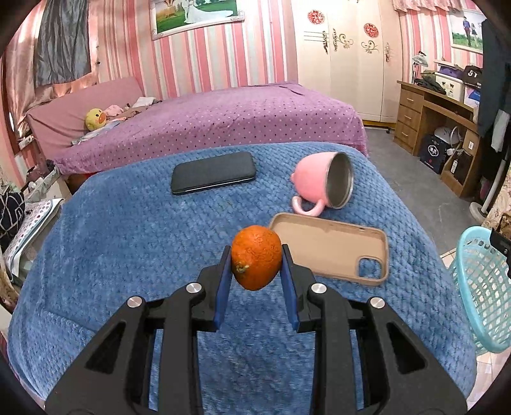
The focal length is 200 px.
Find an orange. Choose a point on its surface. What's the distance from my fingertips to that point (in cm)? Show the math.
Where the fingertips would meet: at (254, 254), depth ≈ 13.1 cm
Orange: at (256, 257), depth ≈ 9.7 cm
Ahead = object depth - fingertip depth = 9.7 - 13.1 = -3.4 cm
Right of the fingertips ≈ 0.1 cm
Down from the fingertips ≈ -0.8 cm
Straight-line distance = √(ahead² + right² + down²) = √((-3.4)² + 0.1² + (-0.8)²) = 3.5 cm
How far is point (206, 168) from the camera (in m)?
0.348
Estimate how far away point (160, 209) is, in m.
0.296
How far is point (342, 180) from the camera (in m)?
0.279
